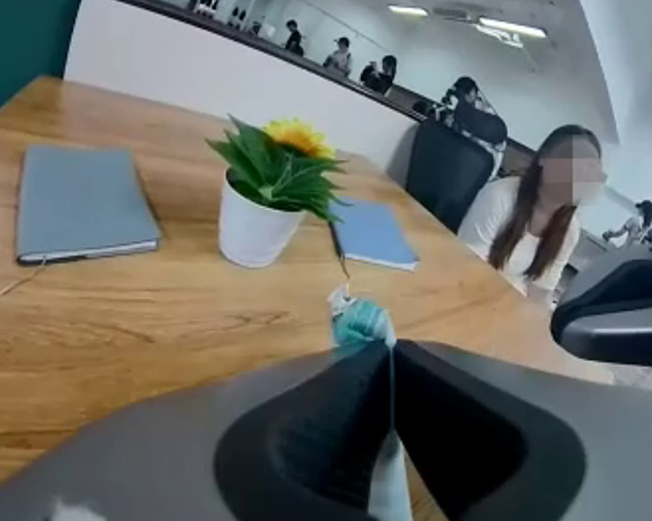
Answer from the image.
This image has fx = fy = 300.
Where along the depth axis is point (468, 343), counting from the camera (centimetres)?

41.3 centimetres.

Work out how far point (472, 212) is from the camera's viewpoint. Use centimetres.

89.7 centimetres.

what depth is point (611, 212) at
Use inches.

116.7 inches.

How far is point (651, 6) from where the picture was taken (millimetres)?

1134 millimetres.

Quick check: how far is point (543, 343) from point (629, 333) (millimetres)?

469 millimetres.

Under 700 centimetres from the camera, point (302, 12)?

Yes.

